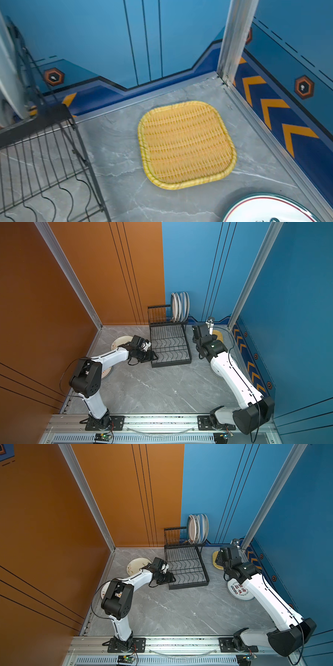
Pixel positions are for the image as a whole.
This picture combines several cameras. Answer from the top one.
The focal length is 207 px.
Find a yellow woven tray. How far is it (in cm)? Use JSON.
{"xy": [187, 144], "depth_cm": 47.7}
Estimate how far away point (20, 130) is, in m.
0.223
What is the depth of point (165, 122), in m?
0.506
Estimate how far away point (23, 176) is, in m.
0.463
